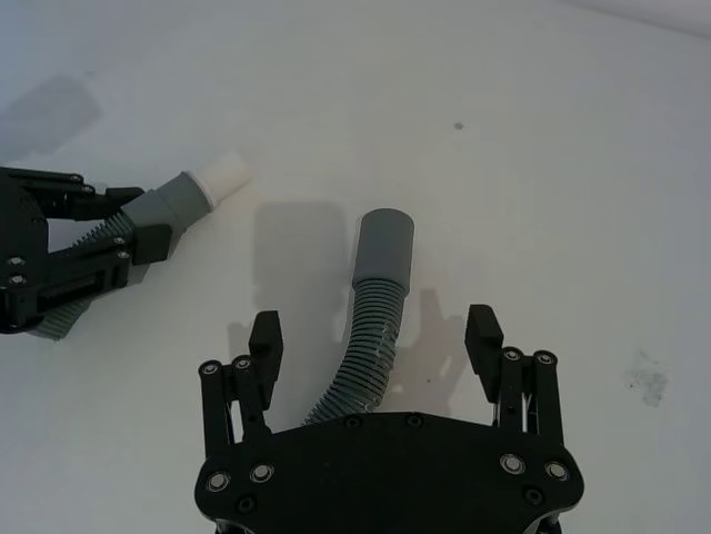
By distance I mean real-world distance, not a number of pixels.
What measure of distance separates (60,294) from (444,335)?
0.170 meters

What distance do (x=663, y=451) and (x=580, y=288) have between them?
80 mm

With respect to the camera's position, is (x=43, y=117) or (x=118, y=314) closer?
(x=118, y=314)

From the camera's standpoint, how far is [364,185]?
25.0 centimetres

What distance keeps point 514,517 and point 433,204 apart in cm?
17.9

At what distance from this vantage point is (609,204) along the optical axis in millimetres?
243

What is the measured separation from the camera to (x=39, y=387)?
20.5 centimetres

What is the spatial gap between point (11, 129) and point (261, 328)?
0.229 metres

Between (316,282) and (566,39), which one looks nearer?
(316,282)

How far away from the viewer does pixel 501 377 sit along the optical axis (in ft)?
0.480

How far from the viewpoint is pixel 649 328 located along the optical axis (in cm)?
21.5

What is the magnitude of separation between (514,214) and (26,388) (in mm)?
262

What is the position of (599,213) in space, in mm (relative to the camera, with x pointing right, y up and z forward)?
(134, 30, 241)

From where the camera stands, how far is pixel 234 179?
244 millimetres

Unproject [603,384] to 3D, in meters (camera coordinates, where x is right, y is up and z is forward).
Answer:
(0.116, -0.056, 0.204)

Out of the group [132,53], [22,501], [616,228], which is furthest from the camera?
[132,53]

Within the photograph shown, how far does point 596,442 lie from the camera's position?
19.4 centimetres

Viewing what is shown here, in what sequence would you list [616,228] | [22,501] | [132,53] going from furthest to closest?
[132,53]
[616,228]
[22,501]

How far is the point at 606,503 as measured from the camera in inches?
7.18

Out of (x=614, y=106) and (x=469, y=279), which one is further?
(x=614, y=106)

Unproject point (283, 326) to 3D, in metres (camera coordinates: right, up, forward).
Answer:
(-0.037, -0.030, 0.218)

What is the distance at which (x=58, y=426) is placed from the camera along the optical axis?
199 millimetres

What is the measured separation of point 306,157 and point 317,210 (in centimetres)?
3.7
